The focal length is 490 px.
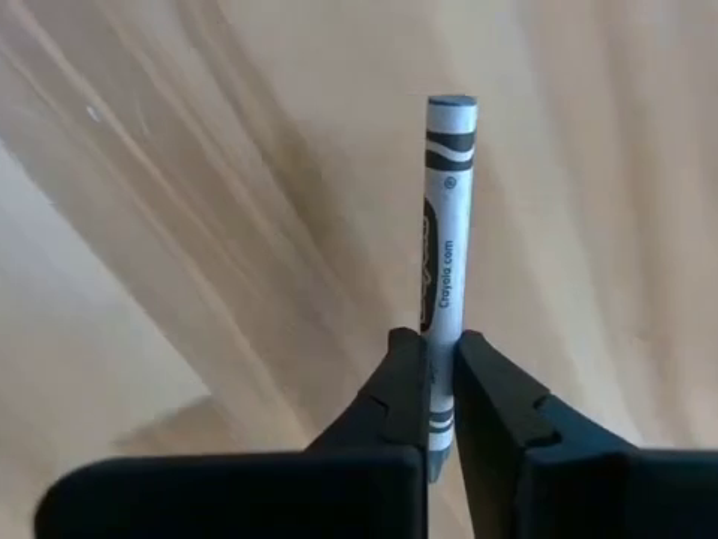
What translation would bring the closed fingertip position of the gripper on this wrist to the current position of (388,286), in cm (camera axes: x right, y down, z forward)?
(-1.3, -1.4, 1.2)

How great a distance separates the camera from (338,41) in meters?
0.097

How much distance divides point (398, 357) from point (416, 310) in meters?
0.036

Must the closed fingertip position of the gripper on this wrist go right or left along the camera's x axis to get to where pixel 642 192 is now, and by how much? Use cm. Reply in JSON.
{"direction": "right", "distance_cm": 4.8}

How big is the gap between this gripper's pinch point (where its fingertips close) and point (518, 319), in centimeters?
2.8

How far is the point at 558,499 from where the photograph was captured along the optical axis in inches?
1.89

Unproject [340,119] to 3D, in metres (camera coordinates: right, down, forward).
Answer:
(-0.004, -0.032, 0.103)

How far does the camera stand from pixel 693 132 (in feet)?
0.345

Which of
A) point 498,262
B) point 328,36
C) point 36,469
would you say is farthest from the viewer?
point 36,469

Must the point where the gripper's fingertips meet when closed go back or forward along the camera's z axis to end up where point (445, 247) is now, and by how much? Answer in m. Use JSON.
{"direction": "back", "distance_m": 0.018}

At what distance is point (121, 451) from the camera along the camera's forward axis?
0.456 ft

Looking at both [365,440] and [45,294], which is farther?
[45,294]

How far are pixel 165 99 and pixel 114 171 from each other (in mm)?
19

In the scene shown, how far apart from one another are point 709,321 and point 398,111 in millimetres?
105

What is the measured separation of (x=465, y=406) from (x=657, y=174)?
0.247 feet

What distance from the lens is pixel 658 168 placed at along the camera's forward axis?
0.356 ft

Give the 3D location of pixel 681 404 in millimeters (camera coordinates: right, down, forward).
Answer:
(99, 42, 139)

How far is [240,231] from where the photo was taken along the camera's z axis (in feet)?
0.371

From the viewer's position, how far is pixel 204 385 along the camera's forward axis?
0.429ft

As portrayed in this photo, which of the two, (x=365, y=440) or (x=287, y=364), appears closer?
(x=365, y=440)

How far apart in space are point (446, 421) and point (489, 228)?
4.6 cm

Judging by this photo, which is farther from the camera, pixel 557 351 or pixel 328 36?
pixel 557 351

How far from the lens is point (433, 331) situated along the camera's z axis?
0.096m

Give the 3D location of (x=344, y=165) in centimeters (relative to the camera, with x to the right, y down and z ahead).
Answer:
(-0.3, -2.3, 10.7)

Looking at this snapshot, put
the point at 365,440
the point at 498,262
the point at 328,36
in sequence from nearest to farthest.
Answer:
the point at 365,440
the point at 328,36
the point at 498,262

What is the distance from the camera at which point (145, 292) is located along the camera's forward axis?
119 millimetres

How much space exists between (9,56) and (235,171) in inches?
1.78
